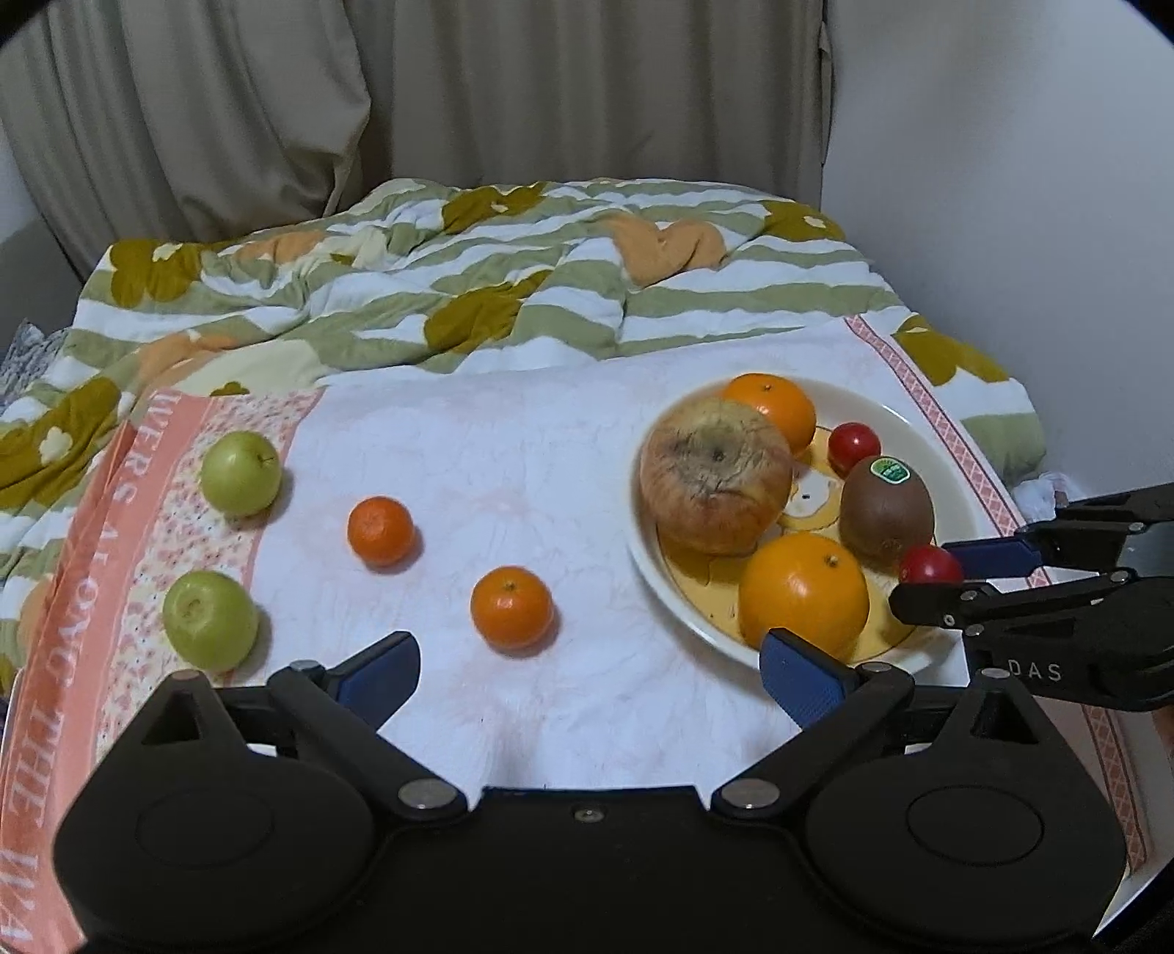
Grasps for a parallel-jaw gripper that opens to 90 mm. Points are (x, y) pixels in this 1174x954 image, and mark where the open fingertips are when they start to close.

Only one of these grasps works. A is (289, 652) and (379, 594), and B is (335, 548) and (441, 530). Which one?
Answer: B

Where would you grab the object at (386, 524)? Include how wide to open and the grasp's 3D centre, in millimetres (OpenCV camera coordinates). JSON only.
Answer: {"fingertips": [[342, 569], [433, 517]], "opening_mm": 58, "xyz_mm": [-110, 17, 284]}

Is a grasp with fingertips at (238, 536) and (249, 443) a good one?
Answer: Yes

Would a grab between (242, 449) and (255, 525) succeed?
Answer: Yes

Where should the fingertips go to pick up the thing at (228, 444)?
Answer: [[209, 534], [275, 436]]

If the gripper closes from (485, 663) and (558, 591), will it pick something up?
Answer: Yes

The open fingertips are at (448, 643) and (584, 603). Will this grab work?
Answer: Yes

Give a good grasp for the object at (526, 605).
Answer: [[456, 637], [573, 600]]

